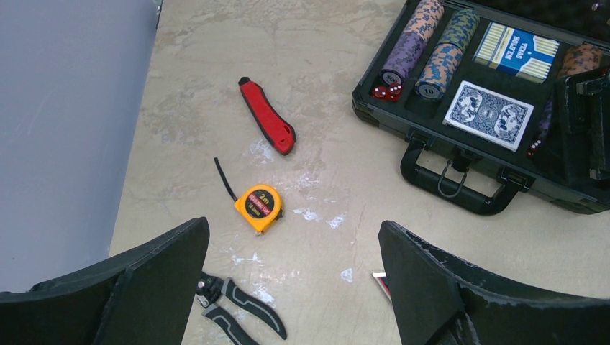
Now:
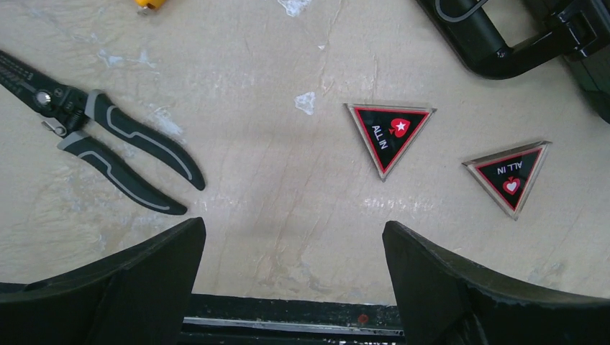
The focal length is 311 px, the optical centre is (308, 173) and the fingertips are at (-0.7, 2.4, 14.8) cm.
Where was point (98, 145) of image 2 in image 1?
[224, 311]
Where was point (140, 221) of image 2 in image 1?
out of view
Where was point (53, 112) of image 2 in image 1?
[203, 292]
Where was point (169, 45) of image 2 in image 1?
[269, 250]
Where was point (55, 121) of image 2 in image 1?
[203, 298]
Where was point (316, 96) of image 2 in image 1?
[353, 270]
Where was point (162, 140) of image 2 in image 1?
[262, 305]
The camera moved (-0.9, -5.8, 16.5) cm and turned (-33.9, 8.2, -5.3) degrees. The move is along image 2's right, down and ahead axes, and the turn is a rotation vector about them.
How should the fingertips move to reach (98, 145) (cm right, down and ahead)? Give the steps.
Same point in image 1: (224, 311)
Lens distortion: small
Corrected for the turn = (224, 311) rotated by (33.9, -8.2, 5.3) degrees = (177, 110)
Disparity in x = 177 − 98 = 79 px
Pixels from centre = 177 − 308 = -131 px
Depth = (focal length × move right − pixels from centre × move ahead) / disparity = (311 × (-0.9) − (-131) × 16.5) / 79 = (-279.9 − (-2161.5)) / 79 = 1881.6 / 79 = 23.8 cm
Right of the camera ≈ -16.3 cm
Down from the camera ≈ -2.2 cm
Offset = (right, down, depth) − fingertips = (-16.3, -2.2, 23.8) − (-0.7, 2.4, 14.8) = (-15.6, -4.6, 9.0) cm
Between the fingers? no
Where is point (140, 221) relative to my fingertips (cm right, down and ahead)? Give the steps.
Same point in image 1: out of view, so can't triangulate
Depth ≈ 26.2 cm
Right of the camera ≈ -14.3 cm
Down from the camera ≈ 4.1 cm
Offset = (right, down, depth) − fingertips = (-14.3, 4.1, 26.2) − (-0.7, 2.4, 14.8) = (-13.6, 1.7, 11.4) cm
Between the fingers? no
